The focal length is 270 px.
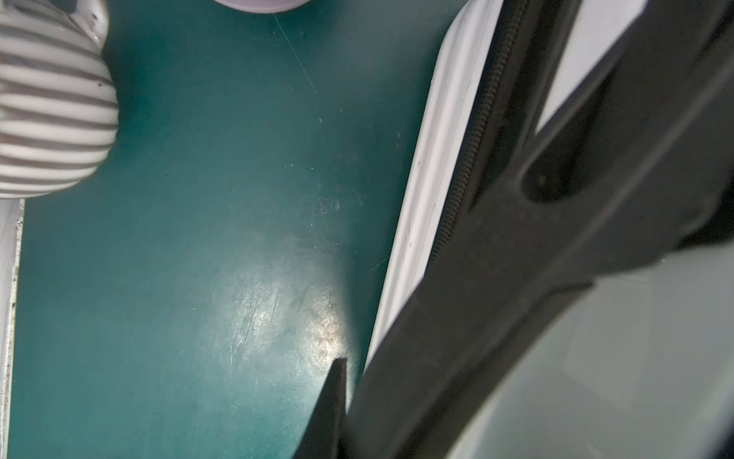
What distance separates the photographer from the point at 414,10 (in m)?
0.183

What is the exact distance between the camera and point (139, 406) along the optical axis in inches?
9.07

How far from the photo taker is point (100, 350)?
21.3 centimetres

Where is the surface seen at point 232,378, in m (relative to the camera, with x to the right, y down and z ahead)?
(-0.118, 0.121, 0.237)

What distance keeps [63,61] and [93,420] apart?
0.857 feet

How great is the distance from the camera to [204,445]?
0.251 m

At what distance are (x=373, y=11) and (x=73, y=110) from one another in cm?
17.8

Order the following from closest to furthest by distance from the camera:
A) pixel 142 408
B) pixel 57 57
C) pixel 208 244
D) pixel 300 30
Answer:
pixel 57 57
pixel 300 30
pixel 208 244
pixel 142 408

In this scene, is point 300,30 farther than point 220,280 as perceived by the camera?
No

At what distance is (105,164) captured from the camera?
0.180 metres

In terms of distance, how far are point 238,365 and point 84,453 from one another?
15.2 centimetres

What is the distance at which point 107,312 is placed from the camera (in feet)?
0.673

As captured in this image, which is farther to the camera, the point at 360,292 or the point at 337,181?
the point at 360,292

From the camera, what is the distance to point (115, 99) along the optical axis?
15.7 centimetres

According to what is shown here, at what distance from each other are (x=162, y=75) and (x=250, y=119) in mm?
57

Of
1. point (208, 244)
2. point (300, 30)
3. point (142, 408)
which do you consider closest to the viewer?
point (300, 30)

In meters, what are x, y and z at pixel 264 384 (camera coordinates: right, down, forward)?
(-0.092, 0.129, 0.243)

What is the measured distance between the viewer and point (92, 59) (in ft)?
0.468

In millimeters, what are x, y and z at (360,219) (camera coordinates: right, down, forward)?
(-5, -7, 216)

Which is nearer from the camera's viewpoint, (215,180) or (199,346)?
(215,180)

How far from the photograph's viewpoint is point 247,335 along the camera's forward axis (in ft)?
0.749

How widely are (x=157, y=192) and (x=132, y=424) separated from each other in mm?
196

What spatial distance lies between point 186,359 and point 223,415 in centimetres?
6.4
